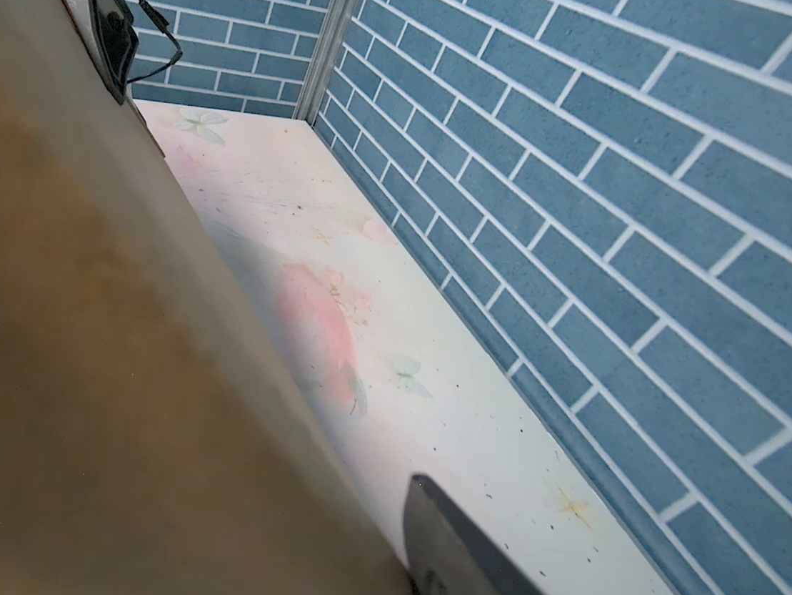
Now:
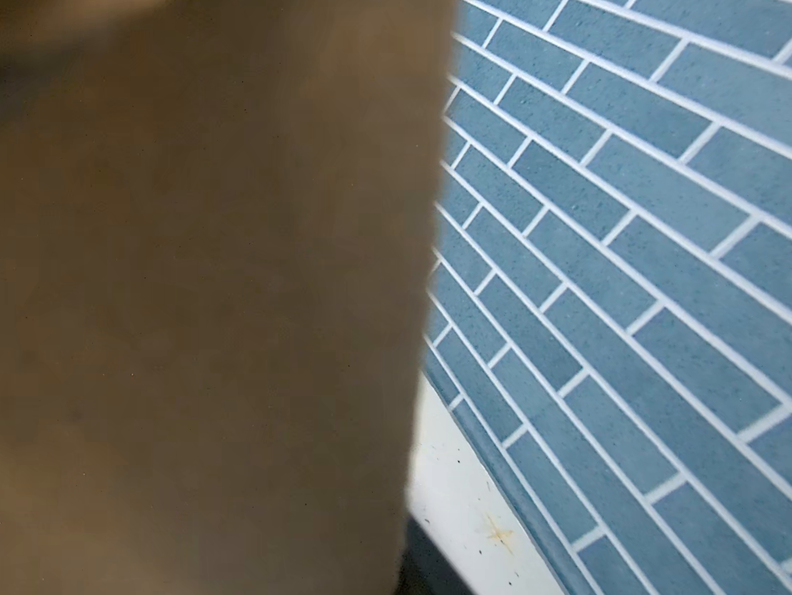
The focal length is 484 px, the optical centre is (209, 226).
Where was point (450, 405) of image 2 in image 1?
[508, 371]
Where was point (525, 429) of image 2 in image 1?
[596, 391]
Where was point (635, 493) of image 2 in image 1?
[732, 454]
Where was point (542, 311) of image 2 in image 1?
[607, 260]
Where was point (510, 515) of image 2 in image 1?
[585, 485]
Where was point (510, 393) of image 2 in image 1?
[576, 353]
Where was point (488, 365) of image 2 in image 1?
[549, 324]
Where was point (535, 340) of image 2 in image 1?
[600, 292]
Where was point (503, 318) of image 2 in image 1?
[562, 272]
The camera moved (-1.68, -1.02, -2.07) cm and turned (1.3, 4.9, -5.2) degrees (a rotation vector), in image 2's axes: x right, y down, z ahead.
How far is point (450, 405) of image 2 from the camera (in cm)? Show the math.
In image 1: (508, 371)
Lens distortion: small, but non-square pixels can throw off triangulation
Depth ≈ 56.8 cm
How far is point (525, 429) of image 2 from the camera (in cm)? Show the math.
In image 1: (596, 391)
Lens distortion: small, but non-square pixels can throw off triangulation
Depth ≈ 48.8 cm
